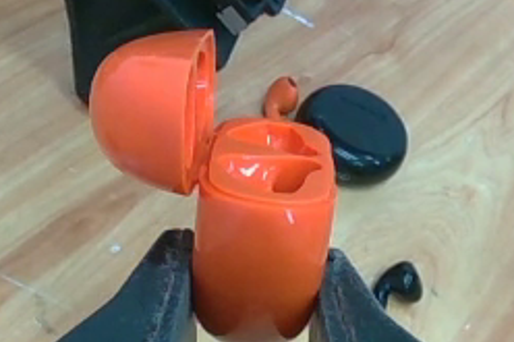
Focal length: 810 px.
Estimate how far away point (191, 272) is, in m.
0.124
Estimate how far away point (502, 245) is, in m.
0.348
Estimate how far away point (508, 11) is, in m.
0.476
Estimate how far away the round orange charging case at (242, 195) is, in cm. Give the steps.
Actual span ≈ 4.7 cm
Edge pixels: (153, 36), (310, 314)
Apparent span = √((310 − 153)² + (314 − 36)²) = 319 px
Distance = focal length × actual span ÷ apparent span = 810 × 4.7 ÷ 319 = 11.9 cm
